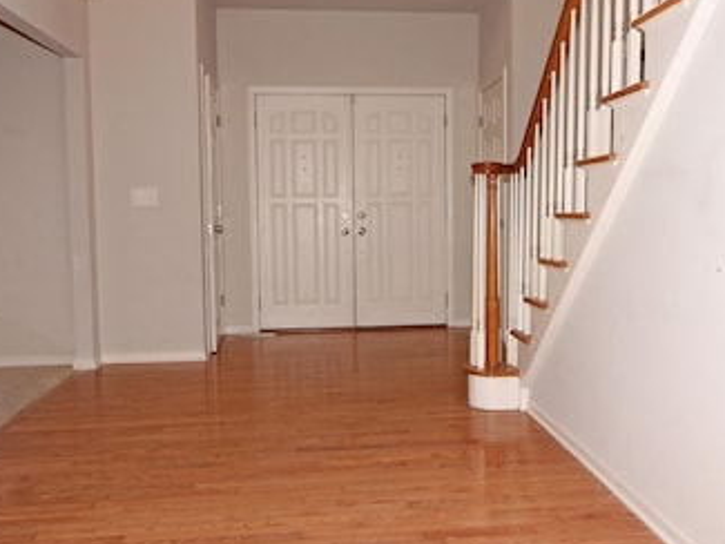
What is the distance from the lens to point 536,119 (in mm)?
3158

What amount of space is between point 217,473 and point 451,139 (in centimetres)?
405

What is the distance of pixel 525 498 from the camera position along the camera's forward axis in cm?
257

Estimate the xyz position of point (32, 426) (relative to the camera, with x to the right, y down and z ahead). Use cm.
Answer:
(-157, 74, 362)

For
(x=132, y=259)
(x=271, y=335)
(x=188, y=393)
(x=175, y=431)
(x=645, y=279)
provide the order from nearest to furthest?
1. (x=645, y=279)
2. (x=175, y=431)
3. (x=188, y=393)
4. (x=132, y=259)
5. (x=271, y=335)

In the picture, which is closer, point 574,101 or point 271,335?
point 574,101

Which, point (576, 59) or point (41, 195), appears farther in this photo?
point (41, 195)

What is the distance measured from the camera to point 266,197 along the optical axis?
6.20 m

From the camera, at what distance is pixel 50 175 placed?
5.03 m

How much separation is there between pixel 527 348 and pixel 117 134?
3.05 metres

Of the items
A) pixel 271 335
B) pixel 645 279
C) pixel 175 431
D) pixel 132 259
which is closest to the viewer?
pixel 645 279

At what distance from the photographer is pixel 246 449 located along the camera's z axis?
10.5 ft

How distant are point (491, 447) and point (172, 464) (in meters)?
1.31

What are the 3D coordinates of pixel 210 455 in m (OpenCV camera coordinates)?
(-0.63, 0.77, 3.13)

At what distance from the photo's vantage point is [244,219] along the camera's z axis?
620 cm

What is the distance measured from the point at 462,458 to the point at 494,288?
3.06 ft

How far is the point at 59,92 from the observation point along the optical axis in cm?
475

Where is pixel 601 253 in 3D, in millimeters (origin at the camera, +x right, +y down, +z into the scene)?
(872, -70, 2660)

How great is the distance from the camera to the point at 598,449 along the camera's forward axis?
275cm

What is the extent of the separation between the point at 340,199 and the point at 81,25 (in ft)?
7.83

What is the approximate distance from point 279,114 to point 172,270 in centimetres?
182

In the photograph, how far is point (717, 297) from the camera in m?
1.92

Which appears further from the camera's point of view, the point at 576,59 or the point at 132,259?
the point at 132,259
